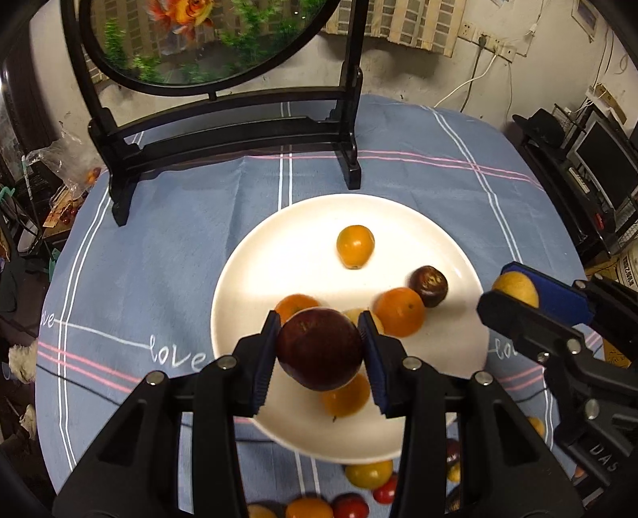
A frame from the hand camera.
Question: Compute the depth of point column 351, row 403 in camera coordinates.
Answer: 16.0 cm

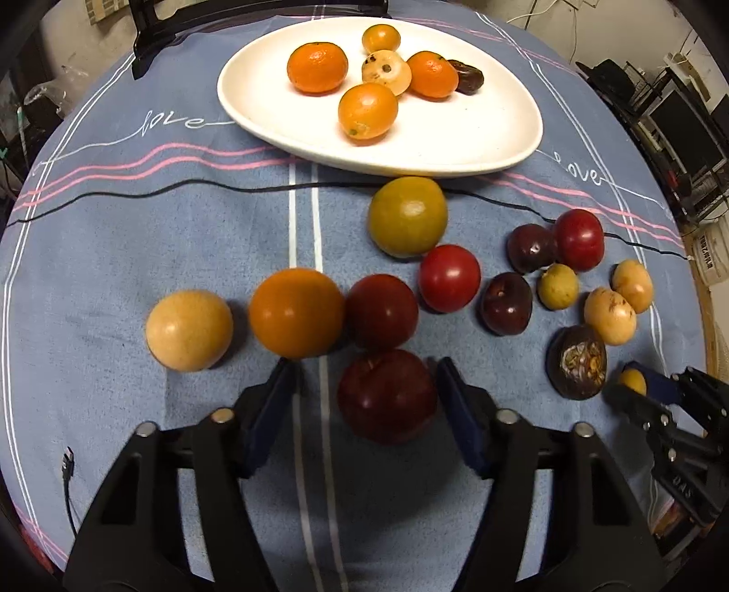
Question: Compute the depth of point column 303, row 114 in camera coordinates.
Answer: 16.4 cm

